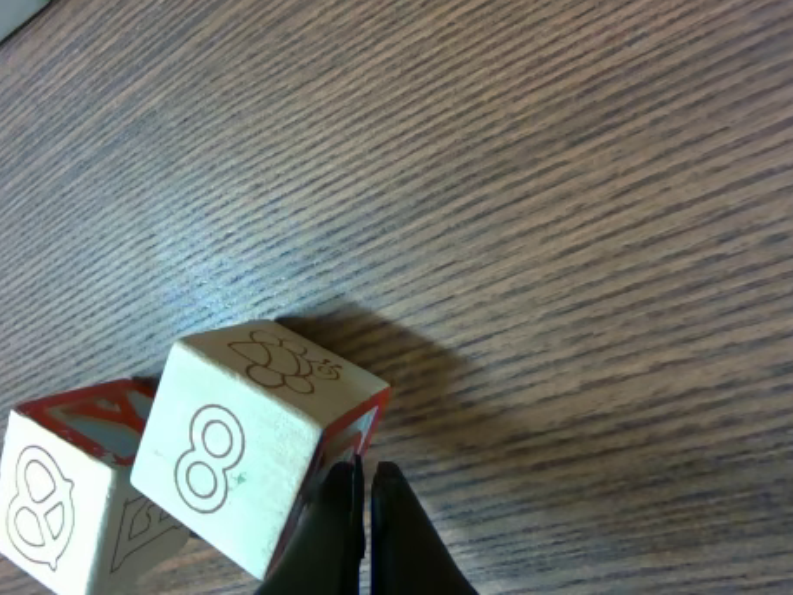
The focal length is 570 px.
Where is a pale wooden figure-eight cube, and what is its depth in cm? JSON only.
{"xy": [269, 406], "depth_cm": 8.6}
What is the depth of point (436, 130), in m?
0.10
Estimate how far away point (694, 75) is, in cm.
8.8
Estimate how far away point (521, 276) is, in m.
0.10
